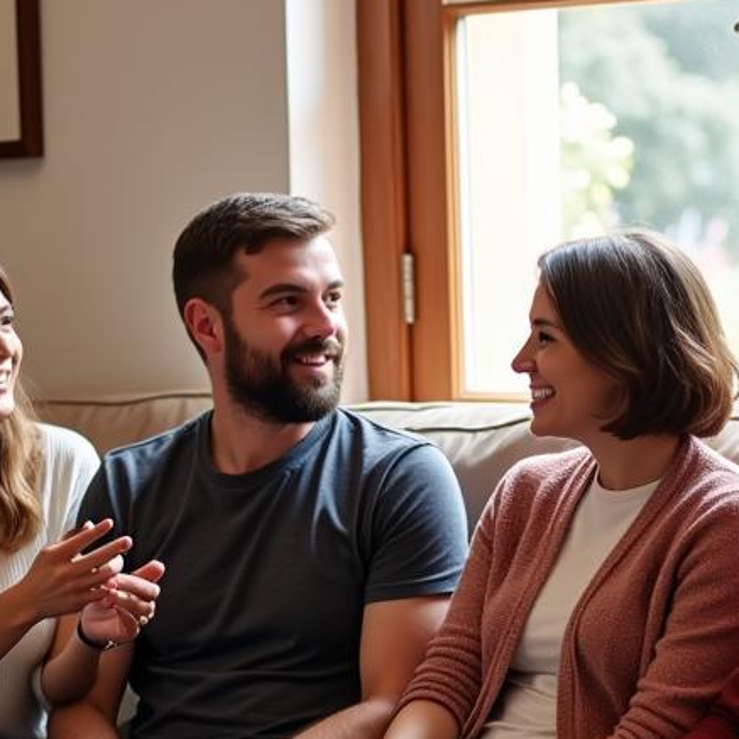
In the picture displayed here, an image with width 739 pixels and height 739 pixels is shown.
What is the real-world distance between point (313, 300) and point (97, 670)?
0.53 metres

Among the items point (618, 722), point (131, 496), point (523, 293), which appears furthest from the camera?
point (523, 293)

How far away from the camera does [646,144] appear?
337cm

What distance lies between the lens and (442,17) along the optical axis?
3.53 meters

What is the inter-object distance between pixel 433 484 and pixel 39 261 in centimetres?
126

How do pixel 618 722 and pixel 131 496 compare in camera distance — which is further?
pixel 131 496

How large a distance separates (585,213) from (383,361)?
40 cm

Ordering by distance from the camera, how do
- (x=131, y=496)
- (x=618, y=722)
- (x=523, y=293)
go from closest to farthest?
(x=618, y=722)
(x=131, y=496)
(x=523, y=293)

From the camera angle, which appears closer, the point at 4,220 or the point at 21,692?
the point at 21,692

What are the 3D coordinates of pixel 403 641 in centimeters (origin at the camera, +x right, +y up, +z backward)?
(4, -31, -265)

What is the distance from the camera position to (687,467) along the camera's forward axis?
2.45m

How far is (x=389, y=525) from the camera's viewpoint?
2.71m

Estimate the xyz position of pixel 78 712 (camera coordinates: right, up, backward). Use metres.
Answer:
(-0.35, -0.42, -2.77)

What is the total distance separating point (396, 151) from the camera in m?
3.58

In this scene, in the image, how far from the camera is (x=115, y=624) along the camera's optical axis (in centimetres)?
267

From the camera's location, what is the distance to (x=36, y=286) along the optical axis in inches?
149

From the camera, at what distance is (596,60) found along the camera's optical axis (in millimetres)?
3418

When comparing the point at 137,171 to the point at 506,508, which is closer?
the point at 506,508

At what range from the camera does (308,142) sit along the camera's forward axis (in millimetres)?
3478

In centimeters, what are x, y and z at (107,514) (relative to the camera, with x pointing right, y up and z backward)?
(-33, -18, -287)

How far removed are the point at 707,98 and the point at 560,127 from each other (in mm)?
244

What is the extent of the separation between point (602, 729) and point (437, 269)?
4.24 ft

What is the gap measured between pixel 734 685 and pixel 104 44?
1794 mm
